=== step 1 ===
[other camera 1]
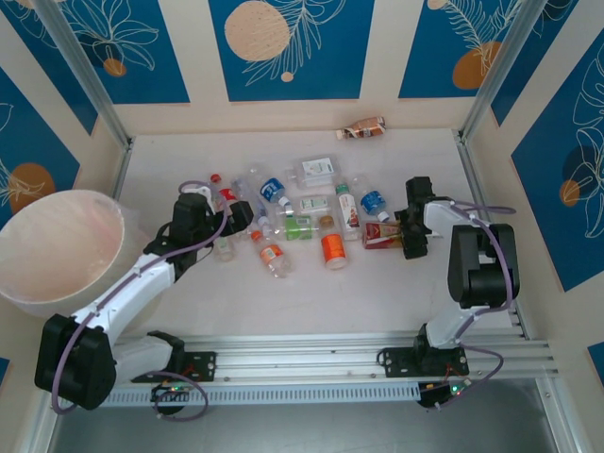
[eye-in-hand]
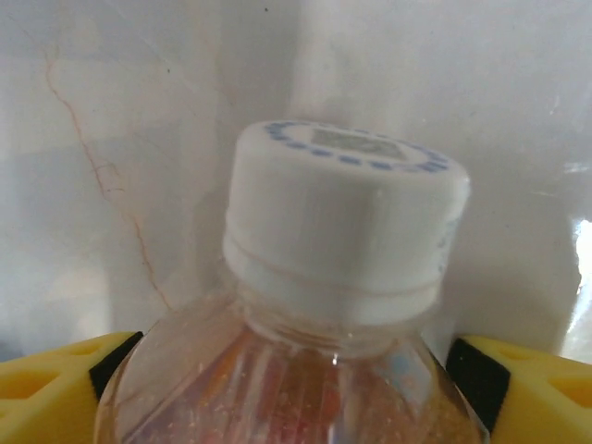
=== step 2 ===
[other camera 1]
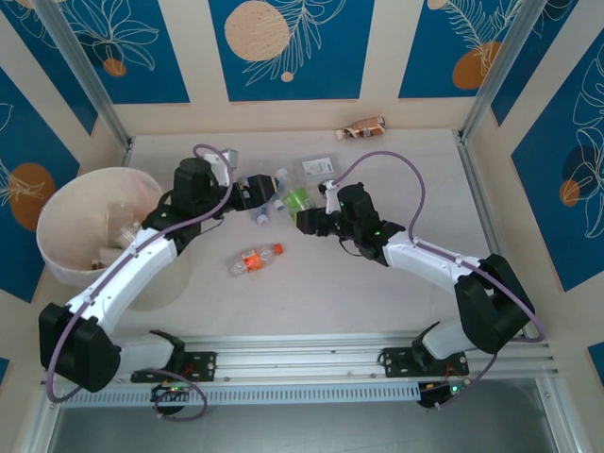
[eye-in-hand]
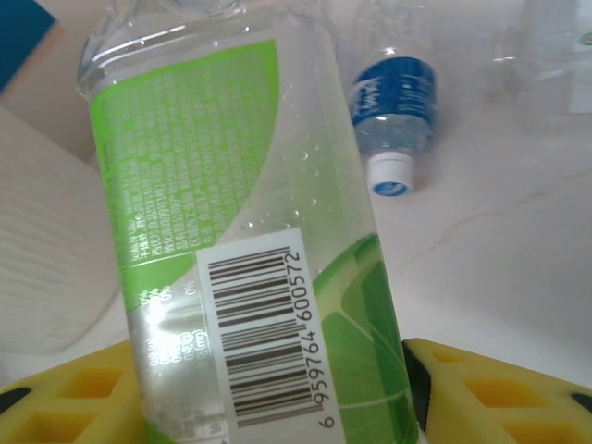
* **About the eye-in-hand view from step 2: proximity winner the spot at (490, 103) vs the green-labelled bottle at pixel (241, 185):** The green-labelled bottle at pixel (241, 185).
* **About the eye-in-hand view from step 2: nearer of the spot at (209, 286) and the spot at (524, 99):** The spot at (209, 286).
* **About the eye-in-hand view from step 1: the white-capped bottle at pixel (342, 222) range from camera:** 71 mm.
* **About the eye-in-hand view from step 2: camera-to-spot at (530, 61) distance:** 211 mm.
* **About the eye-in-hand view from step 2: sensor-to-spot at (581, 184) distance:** 215 mm.
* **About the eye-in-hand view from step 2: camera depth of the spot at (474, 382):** 69 mm.
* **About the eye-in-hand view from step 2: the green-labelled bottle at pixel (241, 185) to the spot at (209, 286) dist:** 17 mm.
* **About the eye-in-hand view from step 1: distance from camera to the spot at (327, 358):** 71 mm.
